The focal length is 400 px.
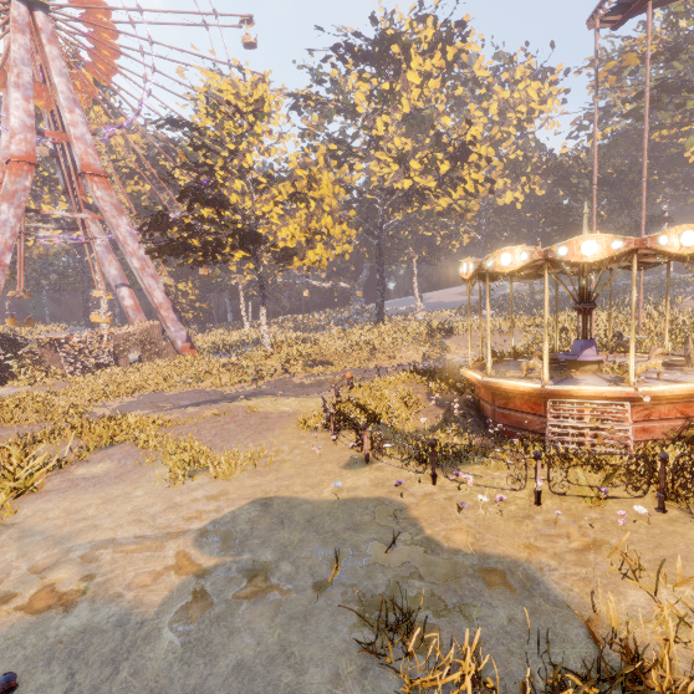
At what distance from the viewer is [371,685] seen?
3.89m

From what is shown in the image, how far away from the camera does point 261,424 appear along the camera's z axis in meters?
13.7

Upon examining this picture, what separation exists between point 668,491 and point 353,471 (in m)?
6.14

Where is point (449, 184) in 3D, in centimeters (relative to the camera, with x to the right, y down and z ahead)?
(992, -1551, 3888)

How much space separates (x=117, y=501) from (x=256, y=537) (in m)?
3.87

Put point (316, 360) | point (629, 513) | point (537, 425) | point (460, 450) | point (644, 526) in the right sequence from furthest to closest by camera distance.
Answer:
point (316, 360), point (537, 425), point (460, 450), point (629, 513), point (644, 526)

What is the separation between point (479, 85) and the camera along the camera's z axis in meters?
52.7

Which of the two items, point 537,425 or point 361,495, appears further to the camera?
point 537,425

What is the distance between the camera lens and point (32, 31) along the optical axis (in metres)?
31.2

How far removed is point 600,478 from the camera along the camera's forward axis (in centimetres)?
810

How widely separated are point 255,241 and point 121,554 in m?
20.5

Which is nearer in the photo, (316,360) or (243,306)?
(316,360)

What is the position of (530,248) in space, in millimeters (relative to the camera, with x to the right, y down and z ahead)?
(4825, -2566, 10463)

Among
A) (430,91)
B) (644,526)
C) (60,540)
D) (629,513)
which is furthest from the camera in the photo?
(430,91)

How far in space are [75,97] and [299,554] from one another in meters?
38.8

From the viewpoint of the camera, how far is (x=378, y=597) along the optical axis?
515cm

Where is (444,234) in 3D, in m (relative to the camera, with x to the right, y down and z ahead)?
(14.60, -16.58, 59.79)

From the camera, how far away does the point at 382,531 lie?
6703mm

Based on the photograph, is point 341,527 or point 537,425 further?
point 537,425

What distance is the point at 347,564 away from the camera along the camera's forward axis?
5.91 metres

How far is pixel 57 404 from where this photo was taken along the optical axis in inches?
769

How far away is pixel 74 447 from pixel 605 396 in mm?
15555

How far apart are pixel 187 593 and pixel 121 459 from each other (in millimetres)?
6925
